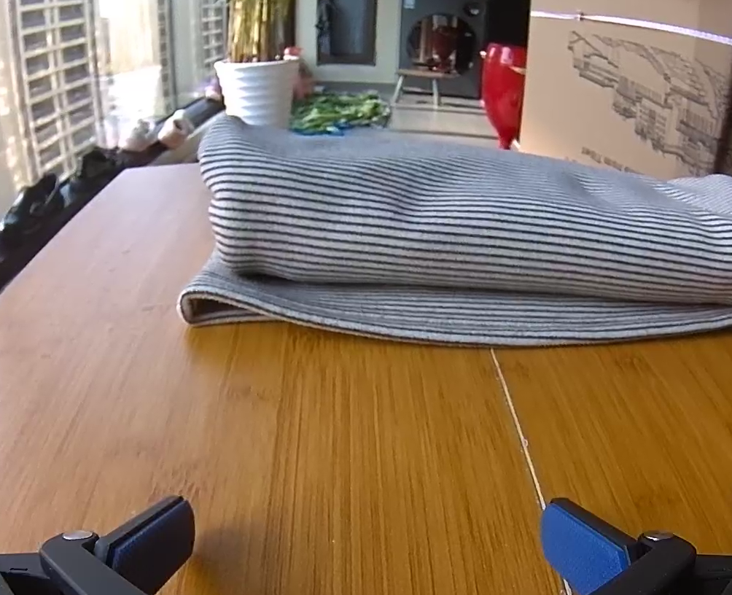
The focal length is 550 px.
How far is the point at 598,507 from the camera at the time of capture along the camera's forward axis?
160 mm

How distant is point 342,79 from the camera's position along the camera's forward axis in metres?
3.794

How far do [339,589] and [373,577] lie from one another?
0.010m

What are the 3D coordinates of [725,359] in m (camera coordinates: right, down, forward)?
(0.185, 0.026, 0.237)

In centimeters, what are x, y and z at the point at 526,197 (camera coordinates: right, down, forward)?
(7.5, -4.8, 25.0)

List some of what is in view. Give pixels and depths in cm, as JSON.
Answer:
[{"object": "wooden table", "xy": [350, 443], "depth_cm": 18.3}, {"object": "tall cardboard box", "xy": [649, 57], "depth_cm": 72.5}, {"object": "grey striped garment", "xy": [474, 232], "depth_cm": 24.1}]

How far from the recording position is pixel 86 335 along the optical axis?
23.8cm

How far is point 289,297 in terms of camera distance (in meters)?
0.248

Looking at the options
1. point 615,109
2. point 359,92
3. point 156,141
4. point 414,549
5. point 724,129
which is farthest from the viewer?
point 359,92

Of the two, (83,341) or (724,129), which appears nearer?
(83,341)

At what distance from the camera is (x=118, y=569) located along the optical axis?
88mm

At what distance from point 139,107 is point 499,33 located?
2.613m

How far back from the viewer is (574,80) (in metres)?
0.908

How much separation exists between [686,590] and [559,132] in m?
1.029

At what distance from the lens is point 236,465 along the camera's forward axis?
0.173 metres

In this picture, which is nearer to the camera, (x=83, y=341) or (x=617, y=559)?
(x=617, y=559)

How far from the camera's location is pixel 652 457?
0.179m

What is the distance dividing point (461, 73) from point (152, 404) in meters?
3.992
